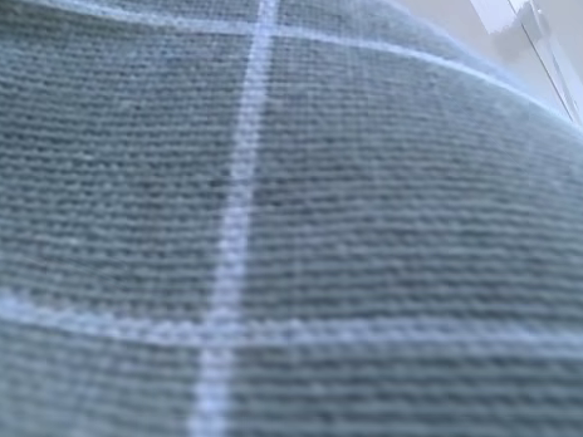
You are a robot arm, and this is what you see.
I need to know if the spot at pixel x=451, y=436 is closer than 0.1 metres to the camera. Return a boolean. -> True
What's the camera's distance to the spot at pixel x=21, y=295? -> 0.09 metres
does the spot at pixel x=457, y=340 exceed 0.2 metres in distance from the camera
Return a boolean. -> False
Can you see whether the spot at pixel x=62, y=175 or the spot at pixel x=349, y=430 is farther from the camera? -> The spot at pixel x=62, y=175
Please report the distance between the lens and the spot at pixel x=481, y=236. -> 0.09 metres
